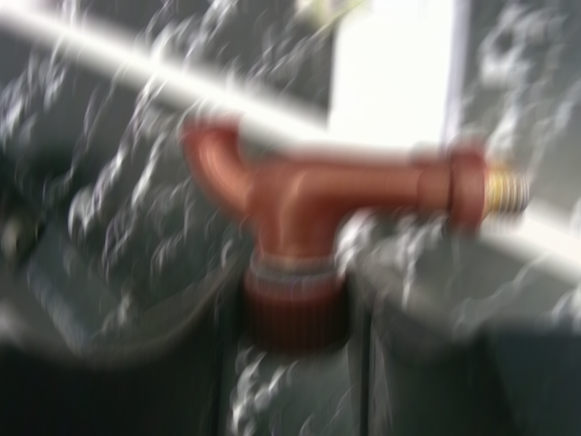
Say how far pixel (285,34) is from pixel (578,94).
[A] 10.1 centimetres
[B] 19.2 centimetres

B

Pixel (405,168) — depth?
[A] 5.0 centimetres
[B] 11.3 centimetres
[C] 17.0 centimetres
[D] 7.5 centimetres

B

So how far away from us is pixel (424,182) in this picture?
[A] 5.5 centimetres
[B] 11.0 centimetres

B

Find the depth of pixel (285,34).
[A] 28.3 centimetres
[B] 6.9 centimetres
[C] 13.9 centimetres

A

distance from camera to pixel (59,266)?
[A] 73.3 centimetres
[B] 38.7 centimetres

B

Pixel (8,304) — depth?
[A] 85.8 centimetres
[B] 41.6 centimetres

B

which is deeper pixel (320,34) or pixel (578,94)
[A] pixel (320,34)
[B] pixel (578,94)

A

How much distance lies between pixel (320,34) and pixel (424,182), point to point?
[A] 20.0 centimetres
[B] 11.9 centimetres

A

